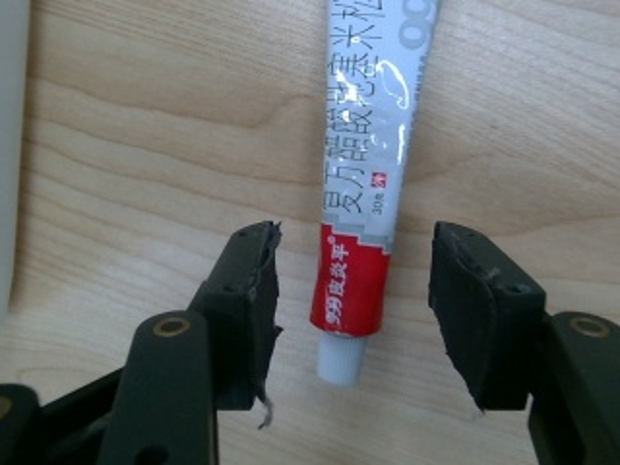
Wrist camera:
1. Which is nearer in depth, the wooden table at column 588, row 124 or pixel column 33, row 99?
the wooden table at column 588, row 124
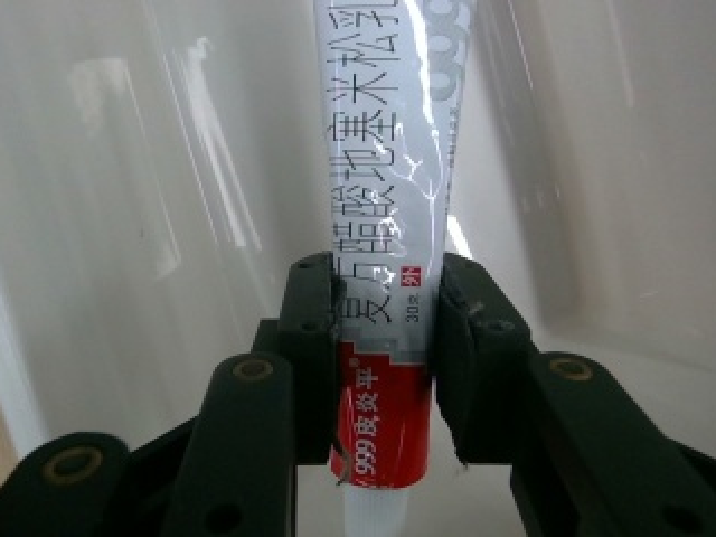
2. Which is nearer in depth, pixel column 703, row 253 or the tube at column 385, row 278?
the tube at column 385, row 278
